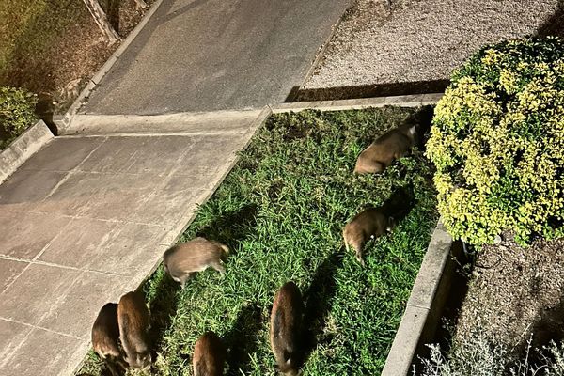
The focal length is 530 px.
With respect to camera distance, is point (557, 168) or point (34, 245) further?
point (34, 245)

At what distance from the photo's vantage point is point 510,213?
13.2 ft

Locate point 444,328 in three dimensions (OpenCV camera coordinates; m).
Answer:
(1.36, 1.18, 4.41)

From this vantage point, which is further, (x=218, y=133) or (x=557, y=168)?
(x=218, y=133)

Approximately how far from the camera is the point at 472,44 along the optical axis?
24.3ft

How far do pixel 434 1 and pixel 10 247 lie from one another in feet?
24.9

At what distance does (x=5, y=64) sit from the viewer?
11875 mm

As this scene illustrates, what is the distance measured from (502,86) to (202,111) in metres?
5.23

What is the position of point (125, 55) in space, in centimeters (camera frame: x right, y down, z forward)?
(-330, -279, 1109)

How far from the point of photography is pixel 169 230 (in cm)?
643

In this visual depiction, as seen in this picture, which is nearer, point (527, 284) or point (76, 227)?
point (527, 284)

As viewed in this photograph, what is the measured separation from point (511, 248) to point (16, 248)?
6348 mm

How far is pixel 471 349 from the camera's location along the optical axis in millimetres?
4086

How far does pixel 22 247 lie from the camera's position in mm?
7316

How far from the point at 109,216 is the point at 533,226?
208 inches

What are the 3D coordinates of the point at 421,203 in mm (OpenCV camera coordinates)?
(1423, 158, 5363)

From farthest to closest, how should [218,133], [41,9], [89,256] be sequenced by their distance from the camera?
[41,9] → [218,133] → [89,256]

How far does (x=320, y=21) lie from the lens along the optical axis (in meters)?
9.39

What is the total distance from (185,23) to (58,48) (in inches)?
118

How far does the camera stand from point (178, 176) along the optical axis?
288 inches

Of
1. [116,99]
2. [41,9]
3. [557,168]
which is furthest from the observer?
[41,9]

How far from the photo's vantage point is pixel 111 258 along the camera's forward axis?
643 cm

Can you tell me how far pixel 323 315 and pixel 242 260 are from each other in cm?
114
